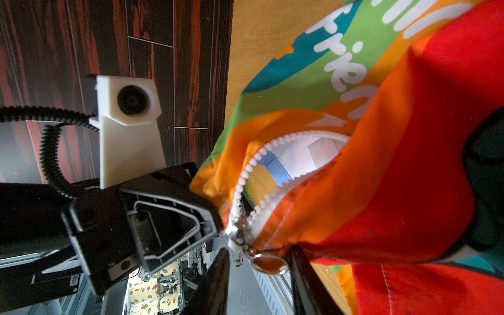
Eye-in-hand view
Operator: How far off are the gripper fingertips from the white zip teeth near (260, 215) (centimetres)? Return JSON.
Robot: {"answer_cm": 2.4}
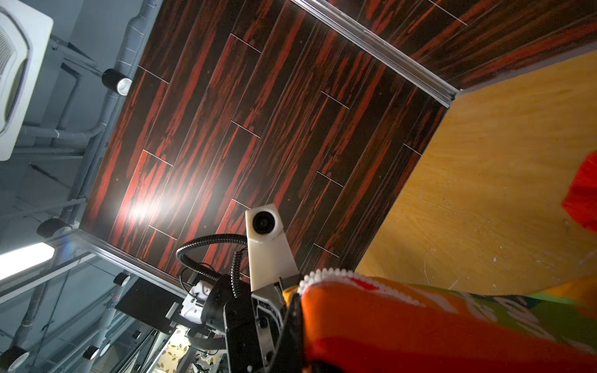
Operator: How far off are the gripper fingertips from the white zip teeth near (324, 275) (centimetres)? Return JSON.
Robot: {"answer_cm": 1.5}
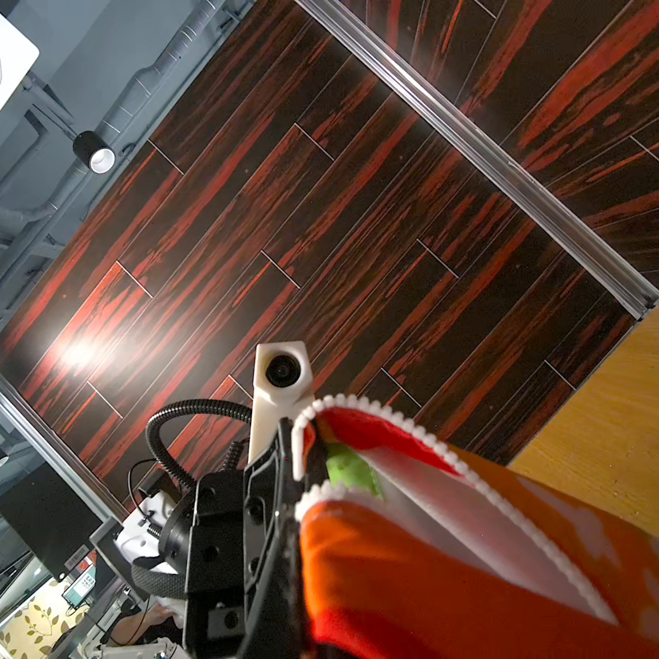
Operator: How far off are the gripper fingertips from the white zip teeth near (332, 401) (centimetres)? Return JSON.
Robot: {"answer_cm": 3.4}
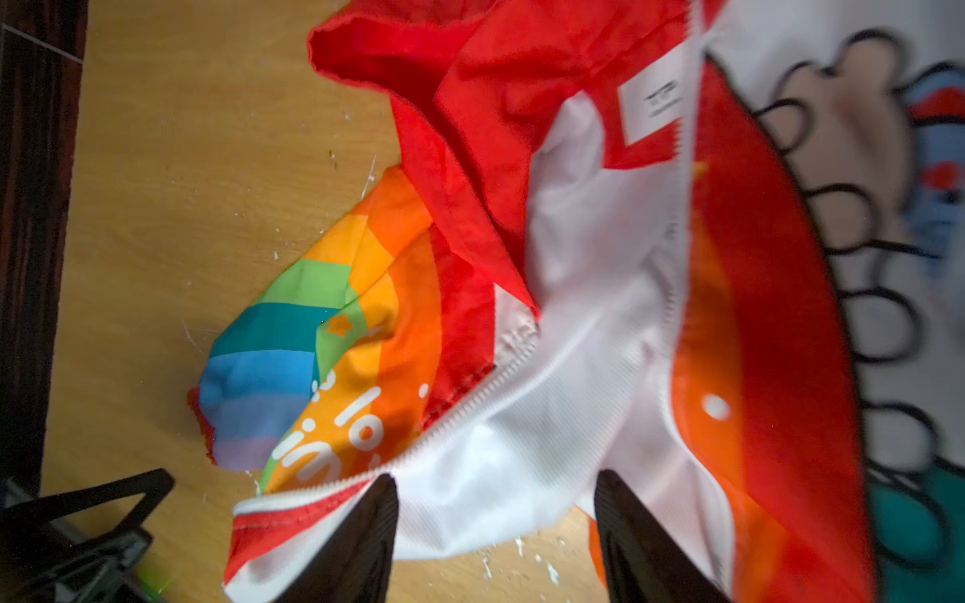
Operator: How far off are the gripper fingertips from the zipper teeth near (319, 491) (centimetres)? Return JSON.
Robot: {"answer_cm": 13.1}
